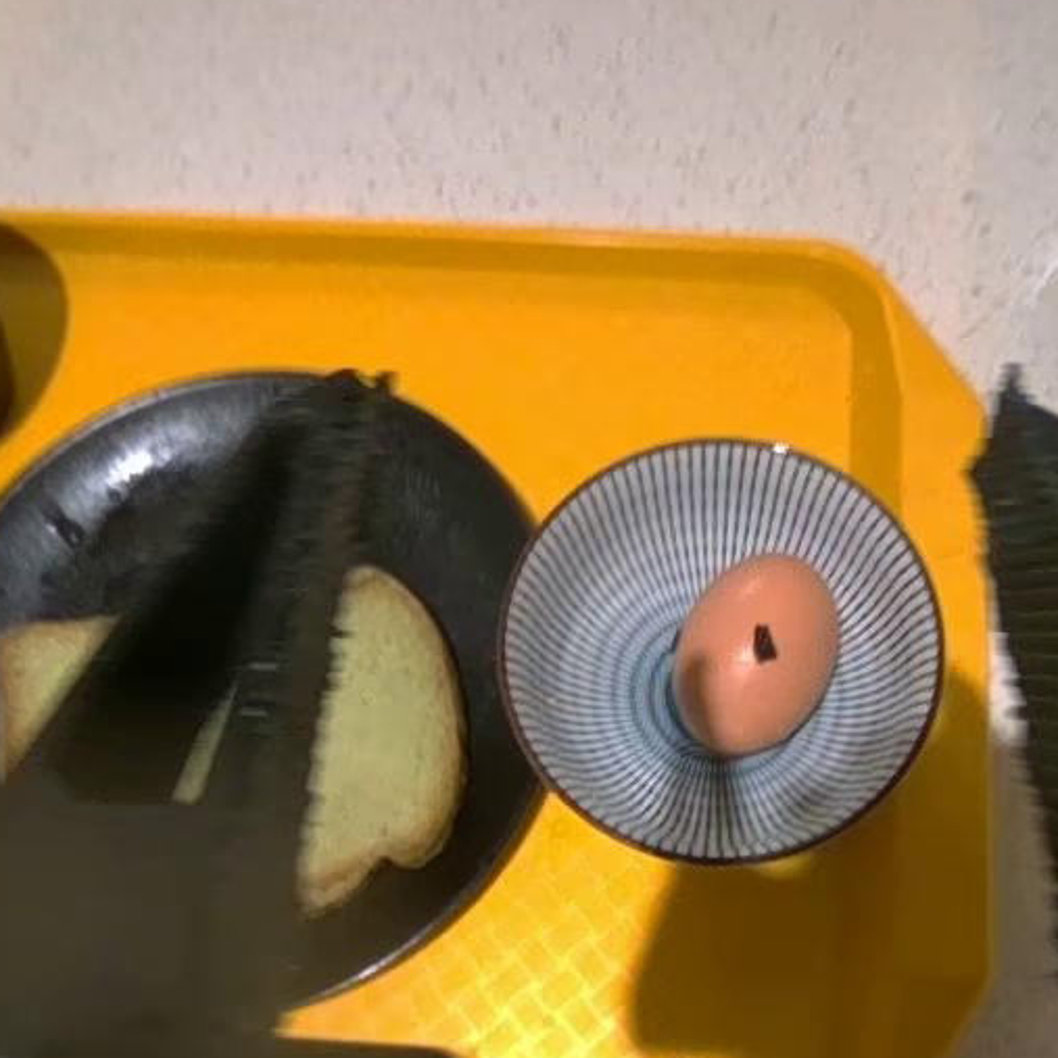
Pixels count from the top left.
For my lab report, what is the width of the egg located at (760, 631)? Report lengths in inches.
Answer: 1.6 inches
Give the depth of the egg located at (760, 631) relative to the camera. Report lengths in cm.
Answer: 35.4 centimeters
